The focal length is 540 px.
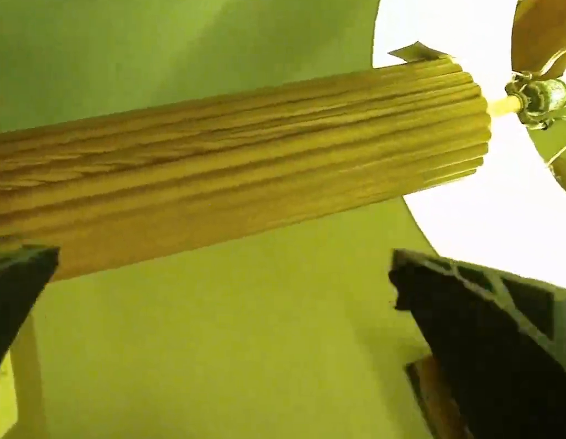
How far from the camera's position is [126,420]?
1090mm

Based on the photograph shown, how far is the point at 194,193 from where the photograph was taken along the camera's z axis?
0.388 meters

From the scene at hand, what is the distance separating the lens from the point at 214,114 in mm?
405

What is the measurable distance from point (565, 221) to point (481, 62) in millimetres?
251

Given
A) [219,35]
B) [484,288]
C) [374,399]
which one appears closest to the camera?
[484,288]

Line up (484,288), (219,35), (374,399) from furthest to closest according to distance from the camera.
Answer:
(374,399) > (219,35) > (484,288)

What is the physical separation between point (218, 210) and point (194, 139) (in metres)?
0.056

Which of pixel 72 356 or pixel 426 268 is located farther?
pixel 72 356

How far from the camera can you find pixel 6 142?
36.3 centimetres

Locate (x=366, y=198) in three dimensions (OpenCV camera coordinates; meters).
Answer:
(0.072, -0.015, 0.462)

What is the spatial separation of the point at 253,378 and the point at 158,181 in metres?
0.895

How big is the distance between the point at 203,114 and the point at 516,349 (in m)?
0.348

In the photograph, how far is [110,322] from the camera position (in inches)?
45.30

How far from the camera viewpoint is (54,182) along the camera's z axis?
35.5cm

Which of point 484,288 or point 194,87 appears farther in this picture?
point 194,87

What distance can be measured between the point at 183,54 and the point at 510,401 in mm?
823

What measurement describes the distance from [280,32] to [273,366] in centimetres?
71.7

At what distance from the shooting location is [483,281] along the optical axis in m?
0.094

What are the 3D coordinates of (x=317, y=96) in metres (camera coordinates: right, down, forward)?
(0.031, -0.097, 0.432)

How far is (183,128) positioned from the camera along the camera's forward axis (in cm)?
39.1

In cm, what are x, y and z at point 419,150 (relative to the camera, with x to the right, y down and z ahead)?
(11.5, -5.4, 45.1)

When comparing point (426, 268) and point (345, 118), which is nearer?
point (426, 268)

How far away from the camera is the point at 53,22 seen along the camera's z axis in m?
0.660
